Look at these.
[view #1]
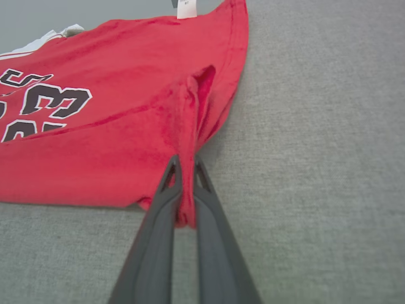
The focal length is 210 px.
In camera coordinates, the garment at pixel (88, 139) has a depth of 6 inches.
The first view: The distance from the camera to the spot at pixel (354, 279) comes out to 4 inches.
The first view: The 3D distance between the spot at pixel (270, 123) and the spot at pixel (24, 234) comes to 7 inches.
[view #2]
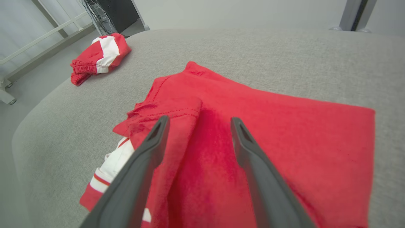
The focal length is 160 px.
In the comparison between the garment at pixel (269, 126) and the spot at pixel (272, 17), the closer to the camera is the garment at pixel (269, 126).
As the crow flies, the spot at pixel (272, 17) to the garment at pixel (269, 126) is 22 inches.
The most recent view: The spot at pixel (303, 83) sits 7 inches from the camera.
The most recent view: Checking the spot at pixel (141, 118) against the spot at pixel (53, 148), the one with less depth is the spot at pixel (141, 118).
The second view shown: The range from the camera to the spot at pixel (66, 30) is 80 inches.
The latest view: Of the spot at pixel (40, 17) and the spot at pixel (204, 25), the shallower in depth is the spot at pixel (204, 25).
